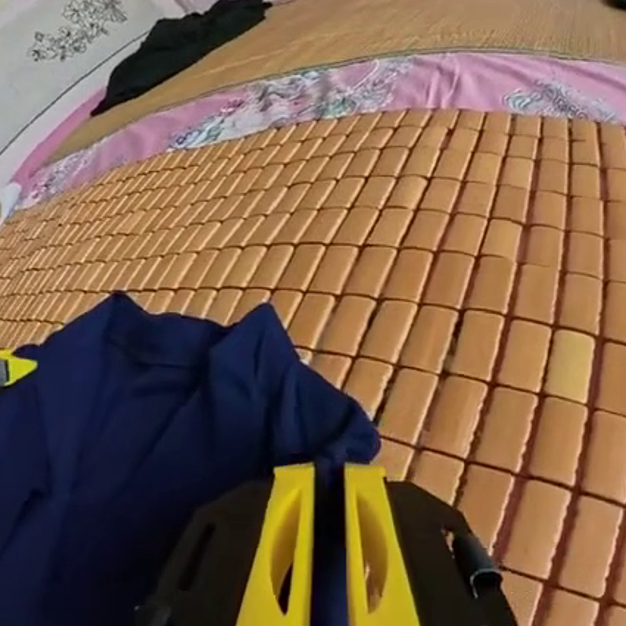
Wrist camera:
Do you think the spot at pixel (227, 234) or the spot at pixel (523, 554) is closer to the camera?
The spot at pixel (523, 554) is nearer.

What's the depth to the spot at pixel (520, 127)?
I'd say 317 millimeters.

What's the distance to the spot at pixel (282, 383) from the camera position?
Approximately 202 millimeters.

Is the spot at pixel (376, 346) nearer to the camera than the spot at pixel (600, 542), or the other way round?
The spot at pixel (600, 542) is closer.

Tell me the distance between the spot at pixel (376, 346) and the spot at pixel (25, 224).
773 millimeters

Is the spot at pixel (25, 224) more distant from the camera than 400 millimeters? Return a boolean.
True

